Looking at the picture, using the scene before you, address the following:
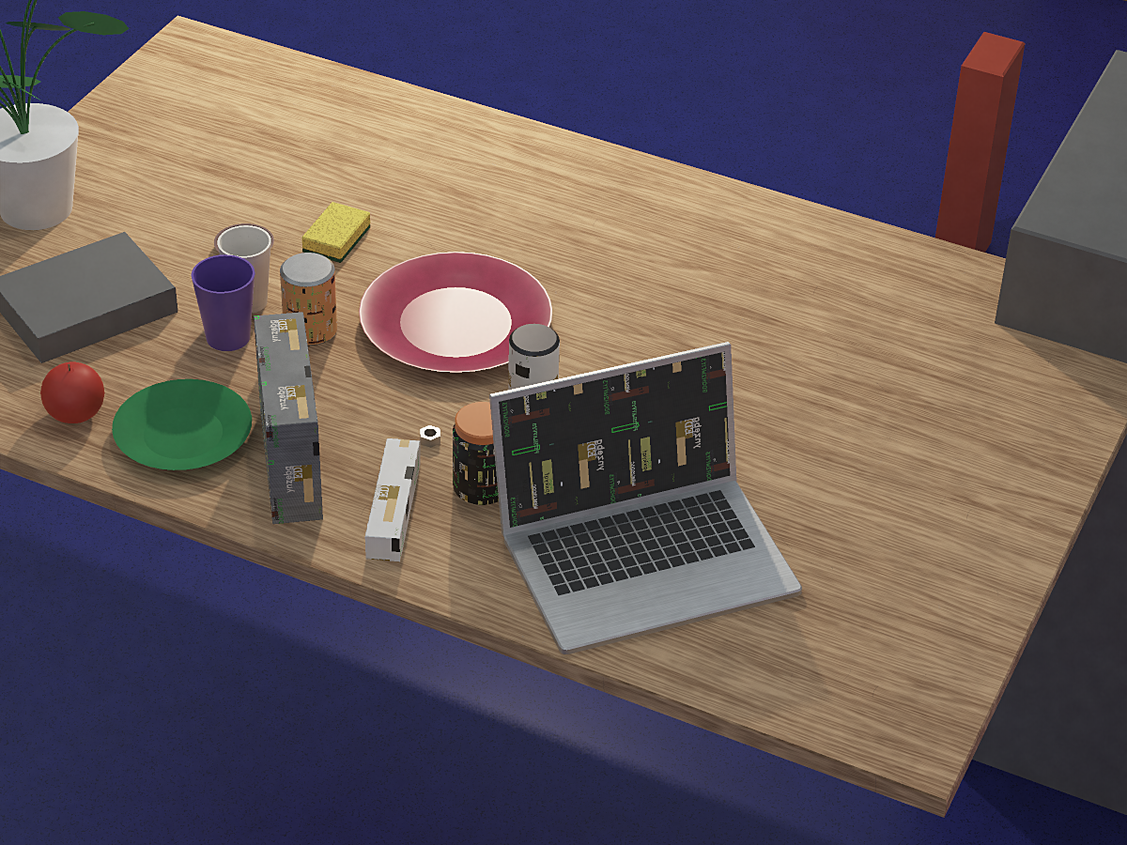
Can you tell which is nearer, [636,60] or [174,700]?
[174,700]

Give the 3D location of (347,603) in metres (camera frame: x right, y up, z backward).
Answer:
(-0.371, -0.310, -4.292)

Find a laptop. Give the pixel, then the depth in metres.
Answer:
(631,500), 3.188 metres

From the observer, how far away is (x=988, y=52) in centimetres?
476.5

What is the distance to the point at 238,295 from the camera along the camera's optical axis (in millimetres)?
3351

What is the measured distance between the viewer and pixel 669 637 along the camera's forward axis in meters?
3.031

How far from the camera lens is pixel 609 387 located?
3.108 m

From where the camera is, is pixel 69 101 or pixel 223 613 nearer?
pixel 223 613

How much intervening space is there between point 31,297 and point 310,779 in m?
0.986

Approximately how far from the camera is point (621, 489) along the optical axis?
3175 millimetres

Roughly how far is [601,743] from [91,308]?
3.853ft

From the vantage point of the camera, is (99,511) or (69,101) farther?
(69,101)

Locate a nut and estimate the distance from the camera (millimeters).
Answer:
(430, 436), 3299 millimeters

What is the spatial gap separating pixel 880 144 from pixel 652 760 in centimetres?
183.8

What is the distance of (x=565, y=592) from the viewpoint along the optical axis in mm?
3067

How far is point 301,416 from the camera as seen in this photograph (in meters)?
3.071

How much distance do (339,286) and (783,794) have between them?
1128 millimetres

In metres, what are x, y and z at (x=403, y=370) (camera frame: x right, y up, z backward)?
(-0.217, 0.071, -3.400)

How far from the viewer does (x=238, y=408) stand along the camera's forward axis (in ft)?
10.849
